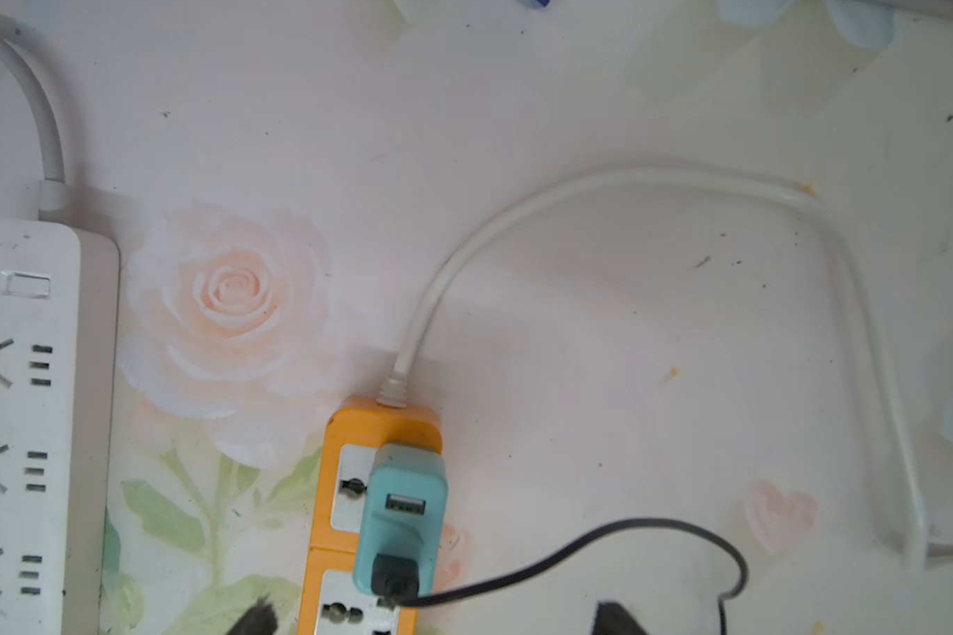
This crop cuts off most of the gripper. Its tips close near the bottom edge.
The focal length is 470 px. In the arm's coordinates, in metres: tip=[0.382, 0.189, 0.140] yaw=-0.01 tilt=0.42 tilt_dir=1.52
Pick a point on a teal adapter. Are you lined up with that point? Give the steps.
Teal adapter: pixel (403, 514)
Where the gripper would land: (434, 517)
Error right in the picture ≈ -0.010 m
Error up in the picture ≈ 0.002 m
Picture right, in the arm's axes = (cos(yaw), sin(yaw)) = (cos(-0.01), sin(-0.01)) = (1.000, -0.010)
Picture up, in the arm's axes = (-sin(yaw), cos(yaw)) = (0.010, 1.000)
Move = error right * picture right + error up * picture up = -0.010 * (1.000, -0.010) + 0.002 * (0.010, 1.000) = (-0.010, 0.002) m
Goal = tip + move = (0.382, 0.189) + (-0.010, 0.002) = (0.372, 0.191) m
Length of the move = sqrt((-0.010)^2 + 0.002^2) = 0.010 m
Lined up (within 0.02 m)? 0.010 < 0.02, so yes
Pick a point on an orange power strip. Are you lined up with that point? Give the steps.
Orange power strip: pixel (317, 558)
Where the gripper would land: (434, 517)
Error right in the picture ≈ -0.049 m
Error up in the picture ≈ -0.031 m
Picture right, in the arm's axes = (cos(yaw), sin(yaw)) = (cos(-0.01), sin(-0.01)) = (1.000, -0.010)
Picture up, in the arm's axes = (-sin(yaw), cos(yaw)) = (0.010, 1.000)
Move = error right * picture right + error up * picture up = -0.049 * (1.000, -0.010) + (-0.031) * (0.010, 1.000) = (-0.049, -0.031) m
Goal = tip + move = (0.382, 0.189) + (-0.049, -0.031) = (0.333, 0.158) m
Length of the move = sqrt((-0.049)^2 + (-0.031)^2) = 0.058 m
Lined up (within 0.02 m)? 0.058 >= 0.02, so no
